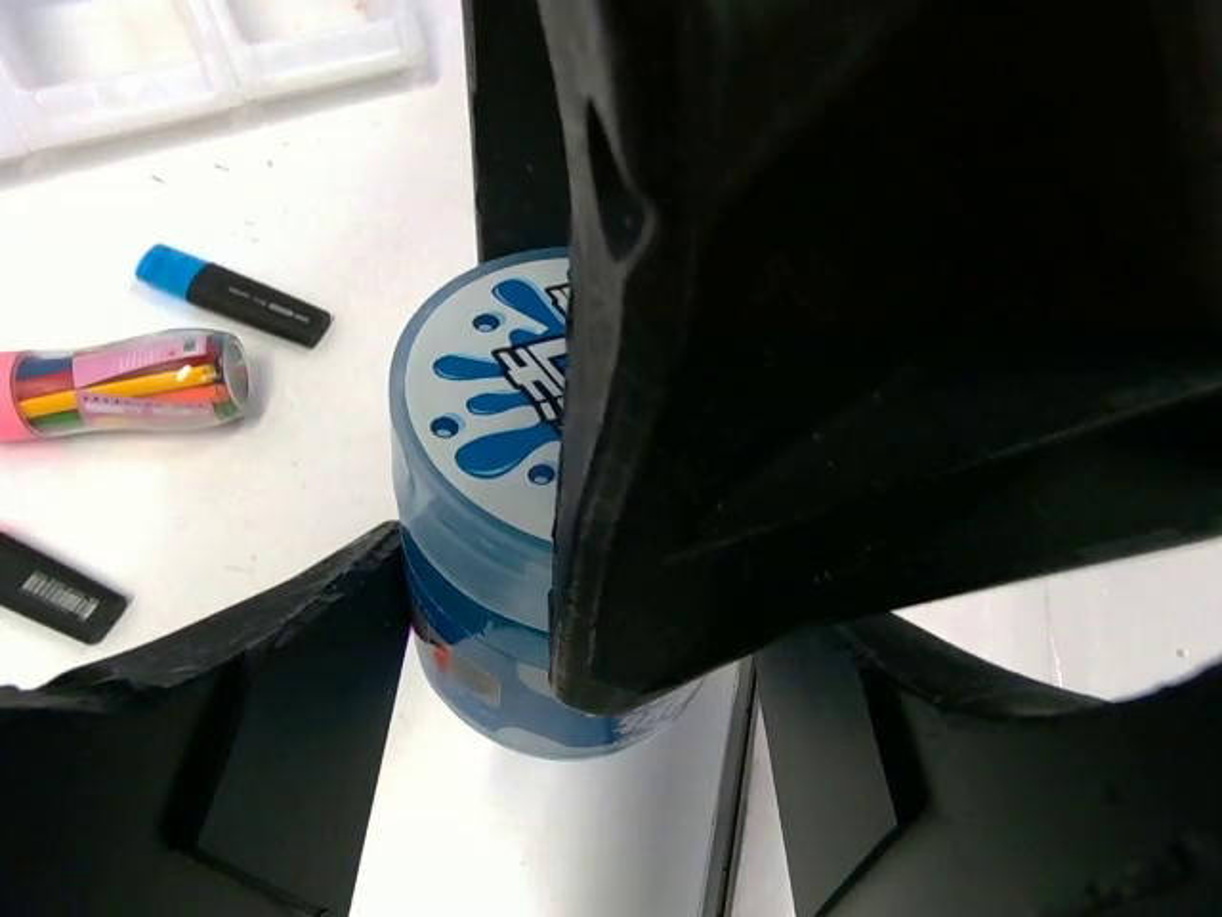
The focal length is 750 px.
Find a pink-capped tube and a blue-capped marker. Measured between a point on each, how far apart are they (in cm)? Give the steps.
Pink-capped tube: at (126, 383), depth ≈ 34.3 cm
Blue-capped marker: at (230, 298), depth ≈ 40.3 cm
Gap in the image plane ≈ 5.5 cm
Depth gap = 40.3 − 34.3 = 6.0 cm
Total distance = √(gap in the image plane² + depth gap²) = √(5.5² + 6.0²) = 8.1 cm
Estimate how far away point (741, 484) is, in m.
0.06
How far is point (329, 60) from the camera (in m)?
0.47
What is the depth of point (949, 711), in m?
0.06
